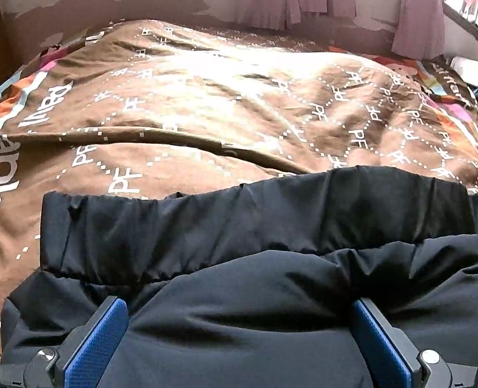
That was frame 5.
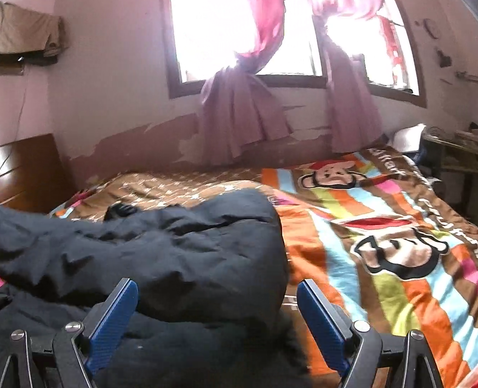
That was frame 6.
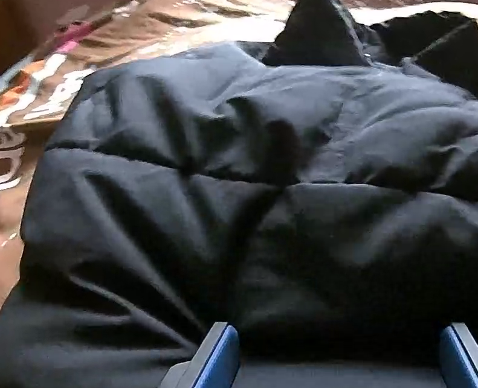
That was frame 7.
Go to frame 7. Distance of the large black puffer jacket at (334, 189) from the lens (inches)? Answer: It's 4.9 inches away.
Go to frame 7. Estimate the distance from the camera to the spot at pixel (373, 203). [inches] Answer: Approximately 4.8 inches.
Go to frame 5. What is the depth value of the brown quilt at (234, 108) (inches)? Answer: 12.5 inches or so.
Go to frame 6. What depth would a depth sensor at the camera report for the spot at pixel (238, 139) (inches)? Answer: 43.8 inches, roughly.
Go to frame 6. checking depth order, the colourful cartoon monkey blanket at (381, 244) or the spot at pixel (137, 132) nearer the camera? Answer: The colourful cartoon monkey blanket at (381, 244), it seems.
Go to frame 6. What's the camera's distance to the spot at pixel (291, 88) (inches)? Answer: It's roughly 44.6 inches from the lens.
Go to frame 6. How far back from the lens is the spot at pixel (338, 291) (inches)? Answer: About 11.4 inches from the camera.
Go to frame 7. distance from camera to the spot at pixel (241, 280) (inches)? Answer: It's roughly 5.2 inches from the lens.
